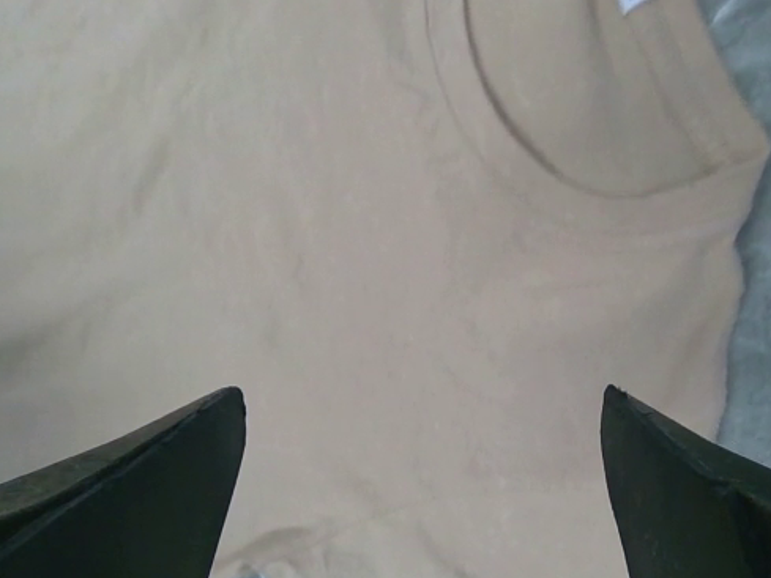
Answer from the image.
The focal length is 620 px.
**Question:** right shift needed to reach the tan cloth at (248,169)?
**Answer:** no

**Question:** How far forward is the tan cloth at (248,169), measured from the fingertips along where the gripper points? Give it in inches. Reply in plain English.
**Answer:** Depth-wise, along the approach, the tan cloth at (248,169) lies in front of the fingers by 6.8 inches.

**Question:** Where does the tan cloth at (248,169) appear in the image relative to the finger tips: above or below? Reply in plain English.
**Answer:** The tan cloth at (248,169) appears above the finger tips in the image.

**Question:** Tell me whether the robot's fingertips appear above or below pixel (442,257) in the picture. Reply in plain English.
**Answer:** The robot's fingertips appear below pixel (442,257) in the picture.

